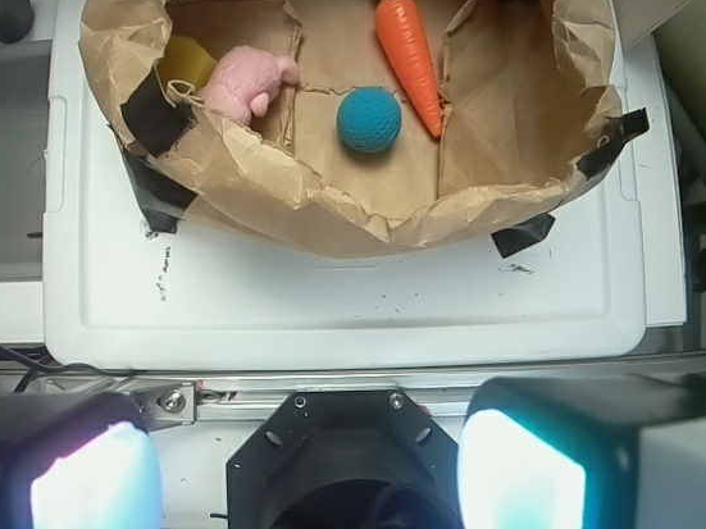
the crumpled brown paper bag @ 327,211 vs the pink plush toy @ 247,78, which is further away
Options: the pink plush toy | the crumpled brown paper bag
the pink plush toy
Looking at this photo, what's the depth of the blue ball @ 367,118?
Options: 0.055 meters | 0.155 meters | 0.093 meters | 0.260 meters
0.260 meters
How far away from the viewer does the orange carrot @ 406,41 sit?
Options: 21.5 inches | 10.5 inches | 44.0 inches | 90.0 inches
10.5 inches
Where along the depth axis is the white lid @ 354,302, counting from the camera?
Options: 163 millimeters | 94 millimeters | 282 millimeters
282 millimeters
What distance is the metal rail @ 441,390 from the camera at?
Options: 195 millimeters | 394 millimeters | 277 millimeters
277 millimeters
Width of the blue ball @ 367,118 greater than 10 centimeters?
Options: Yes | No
No
